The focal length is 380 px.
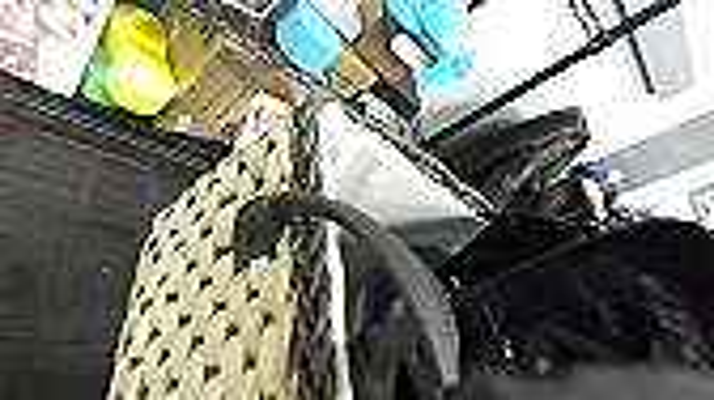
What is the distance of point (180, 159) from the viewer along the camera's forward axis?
2.943 feet

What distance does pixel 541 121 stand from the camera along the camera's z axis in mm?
1059

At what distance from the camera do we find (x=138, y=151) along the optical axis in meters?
0.826

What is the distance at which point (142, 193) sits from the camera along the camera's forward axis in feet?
2.605

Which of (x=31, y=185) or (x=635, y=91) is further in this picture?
(x=635, y=91)

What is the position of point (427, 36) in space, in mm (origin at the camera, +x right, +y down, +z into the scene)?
(130, -303, 660)

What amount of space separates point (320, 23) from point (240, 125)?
0.402 meters

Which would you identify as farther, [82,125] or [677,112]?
[677,112]

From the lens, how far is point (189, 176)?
89.7 centimetres

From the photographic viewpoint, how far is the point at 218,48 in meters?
0.690

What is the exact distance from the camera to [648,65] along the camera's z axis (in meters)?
1.165

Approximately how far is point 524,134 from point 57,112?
111.5 cm

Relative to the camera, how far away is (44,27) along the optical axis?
2.072ft

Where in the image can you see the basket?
(223, 312)

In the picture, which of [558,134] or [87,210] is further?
[558,134]

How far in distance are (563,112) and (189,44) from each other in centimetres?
95.3

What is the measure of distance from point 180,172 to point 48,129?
251 millimetres

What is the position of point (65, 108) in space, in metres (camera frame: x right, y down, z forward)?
(-0.570, -0.203, 0.754)
